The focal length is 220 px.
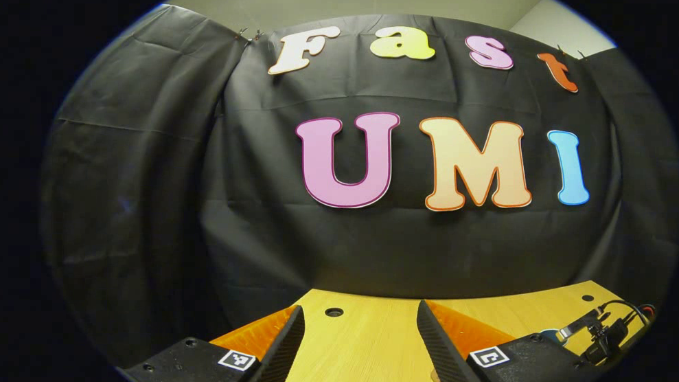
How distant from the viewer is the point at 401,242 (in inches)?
22.91

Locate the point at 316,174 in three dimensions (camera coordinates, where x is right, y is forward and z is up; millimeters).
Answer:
(-66, 636, 56)

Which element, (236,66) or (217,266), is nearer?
(217,266)

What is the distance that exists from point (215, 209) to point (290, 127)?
39.6 centimetres

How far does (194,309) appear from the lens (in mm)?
558

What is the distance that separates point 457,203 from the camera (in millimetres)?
538

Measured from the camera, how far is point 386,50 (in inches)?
24.96

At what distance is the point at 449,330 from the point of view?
0.083 metres

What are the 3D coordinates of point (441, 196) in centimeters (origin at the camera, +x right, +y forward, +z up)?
(27.6, 54.9, -1.4)

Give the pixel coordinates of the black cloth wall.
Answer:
[147, 200]

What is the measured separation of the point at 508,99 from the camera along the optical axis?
500 millimetres

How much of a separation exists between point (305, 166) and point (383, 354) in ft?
1.928

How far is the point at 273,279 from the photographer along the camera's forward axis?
2.151 ft

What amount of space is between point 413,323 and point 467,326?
0.466 metres

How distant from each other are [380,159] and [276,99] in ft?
1.455

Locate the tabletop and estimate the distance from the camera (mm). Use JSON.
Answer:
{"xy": [360, 372], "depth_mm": 266}

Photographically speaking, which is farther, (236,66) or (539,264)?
(236,66)

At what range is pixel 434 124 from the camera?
0.556 m

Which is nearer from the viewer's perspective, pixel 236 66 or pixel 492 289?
pixel 492 289
